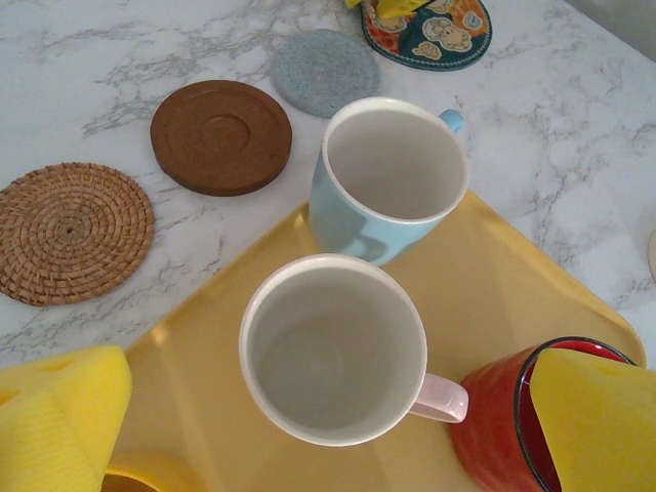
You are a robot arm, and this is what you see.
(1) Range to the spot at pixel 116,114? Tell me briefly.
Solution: 12.6 in.
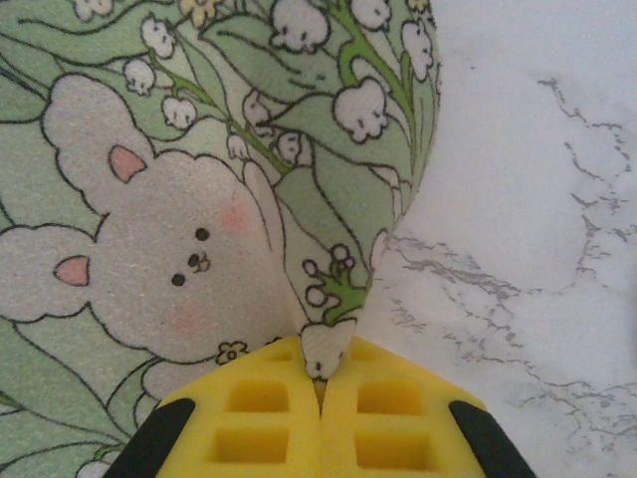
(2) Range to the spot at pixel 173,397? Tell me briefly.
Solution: 2.6 in.
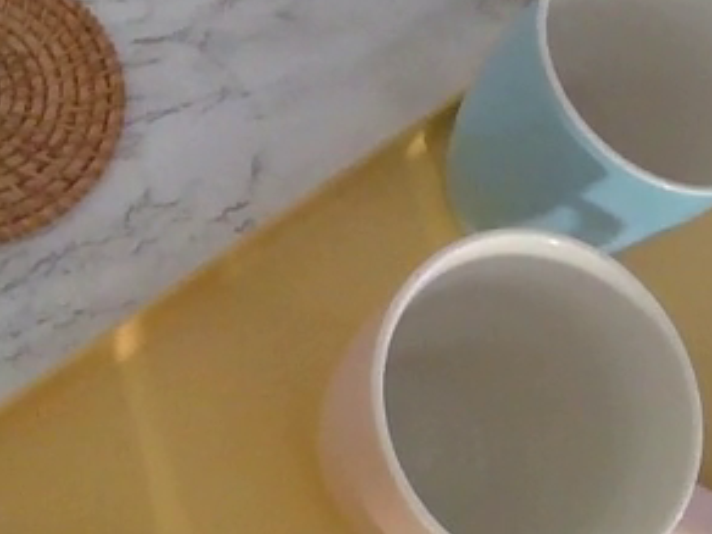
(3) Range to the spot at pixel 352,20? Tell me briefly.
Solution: 14.2 in.
